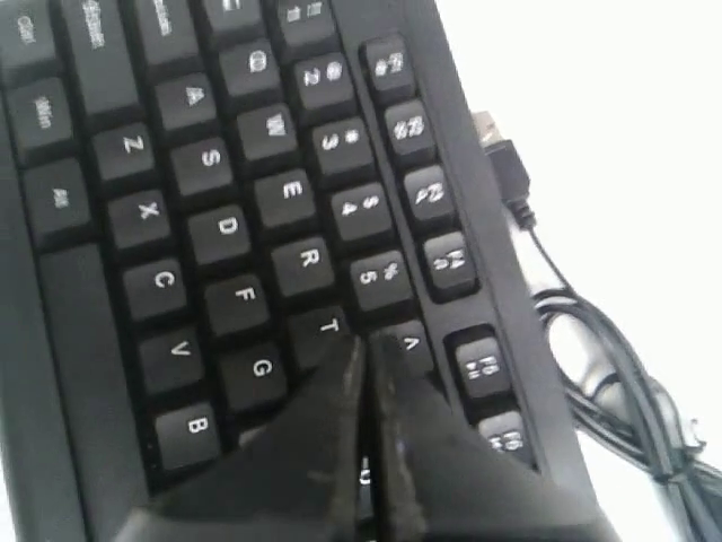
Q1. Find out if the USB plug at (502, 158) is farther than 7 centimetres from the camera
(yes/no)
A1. yes

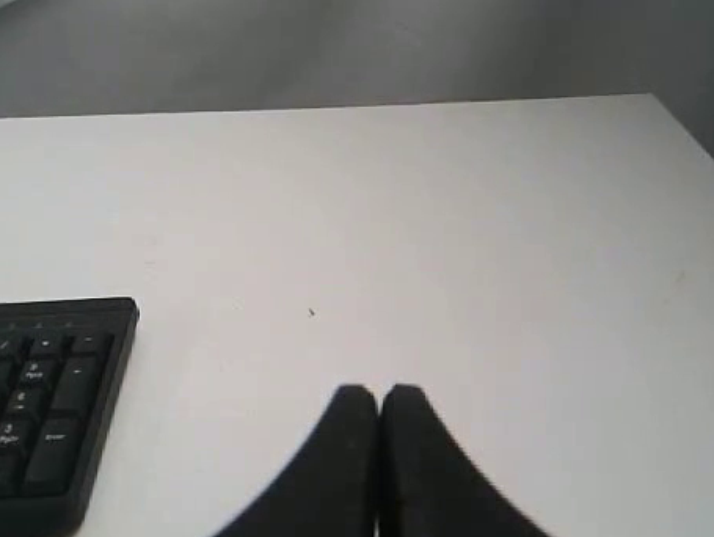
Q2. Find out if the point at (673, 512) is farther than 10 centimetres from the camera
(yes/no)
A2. yes

